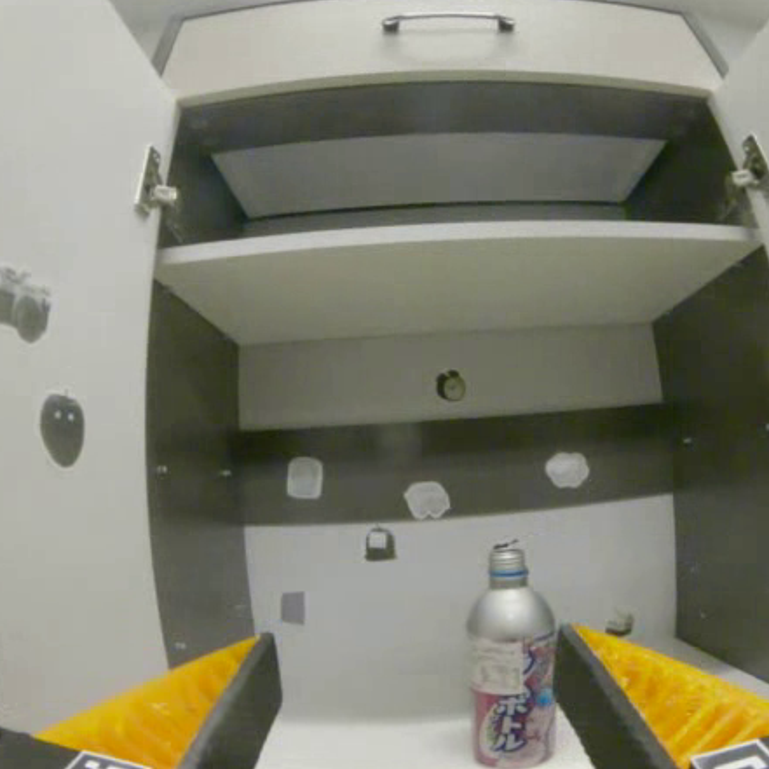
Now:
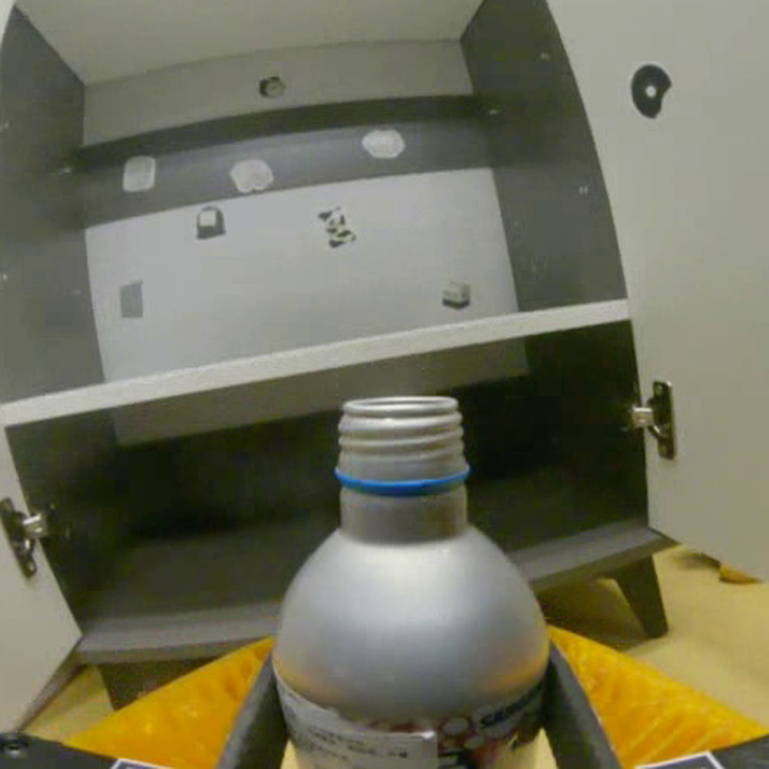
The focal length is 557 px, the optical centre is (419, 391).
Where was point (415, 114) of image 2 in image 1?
[603, 430]
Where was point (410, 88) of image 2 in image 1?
[599, 395]
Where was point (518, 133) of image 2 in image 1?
[717, 483]
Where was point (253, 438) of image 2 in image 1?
hidden
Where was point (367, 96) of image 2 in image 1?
[553, 407]
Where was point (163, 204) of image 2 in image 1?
[330, 516]
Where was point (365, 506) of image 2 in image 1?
moved
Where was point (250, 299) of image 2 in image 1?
[415, 624]
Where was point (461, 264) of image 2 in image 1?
[630, 593]
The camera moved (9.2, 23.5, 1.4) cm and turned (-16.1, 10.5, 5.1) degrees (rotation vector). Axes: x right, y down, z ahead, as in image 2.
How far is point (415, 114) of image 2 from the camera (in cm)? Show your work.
In image 1: (603, 430)
Lens distortion: too large to triangulate
Estimated depth: about 58.0 cm
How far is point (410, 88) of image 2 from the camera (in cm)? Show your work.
In image 1: (599, 395)
Lens distortion: too large to triangulate
Estimated depth: about 57.6 cm
